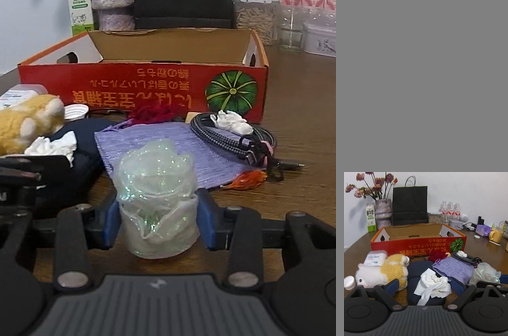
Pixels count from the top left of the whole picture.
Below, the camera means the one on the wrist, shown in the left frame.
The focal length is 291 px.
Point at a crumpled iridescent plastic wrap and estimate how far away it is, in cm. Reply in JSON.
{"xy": [155, 188], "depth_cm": 12.9}
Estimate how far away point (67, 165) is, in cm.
17.9
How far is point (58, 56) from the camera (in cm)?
47.1
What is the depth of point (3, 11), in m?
1.040
